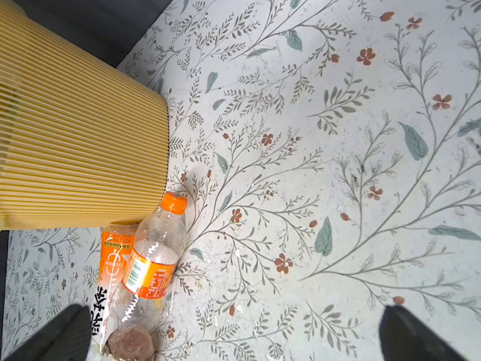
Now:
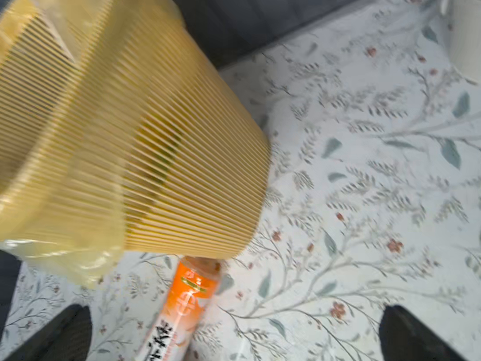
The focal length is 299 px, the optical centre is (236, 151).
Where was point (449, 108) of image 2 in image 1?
[287, 3]
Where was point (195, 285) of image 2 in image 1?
[118, 245]
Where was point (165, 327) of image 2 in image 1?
[101, 291]
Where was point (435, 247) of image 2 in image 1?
[295, 125]
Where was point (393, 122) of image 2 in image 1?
[250, 36]
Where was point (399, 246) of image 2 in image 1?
[270, 137]
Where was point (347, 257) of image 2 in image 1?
[236, 167]
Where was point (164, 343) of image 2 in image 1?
[103, 305]
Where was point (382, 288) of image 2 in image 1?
[264, 179]
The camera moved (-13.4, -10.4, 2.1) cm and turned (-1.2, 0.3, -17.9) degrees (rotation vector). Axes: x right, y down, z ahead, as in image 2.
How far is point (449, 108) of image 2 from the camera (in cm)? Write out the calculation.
In image 1: (287, 3)
Lens distortion: small, but non-square pixels can throw off triangulation
Depth ≈ 34.2 cm
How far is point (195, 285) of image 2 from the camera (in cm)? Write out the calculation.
In image 1: (118, 245)
Lens distortion: small, but non-square pixels can throw off triangulation
Depth ≈ 37.3 cm
